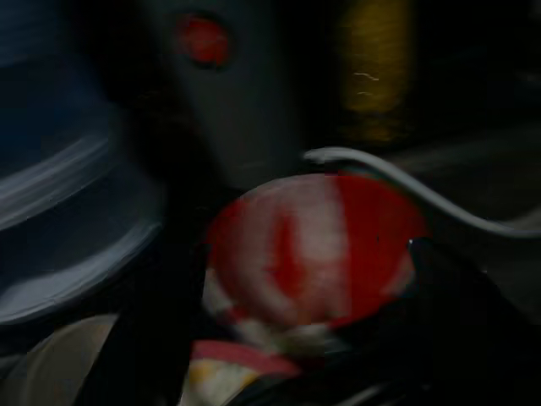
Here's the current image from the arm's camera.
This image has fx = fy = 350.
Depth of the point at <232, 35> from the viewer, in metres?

~0.274 m

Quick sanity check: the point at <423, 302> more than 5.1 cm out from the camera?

yep

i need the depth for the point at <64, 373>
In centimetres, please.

~18.3 cm

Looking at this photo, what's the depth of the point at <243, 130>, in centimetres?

~32.5 cm

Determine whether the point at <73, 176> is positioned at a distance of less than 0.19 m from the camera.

nope

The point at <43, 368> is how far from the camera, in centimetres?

~17.4 cm

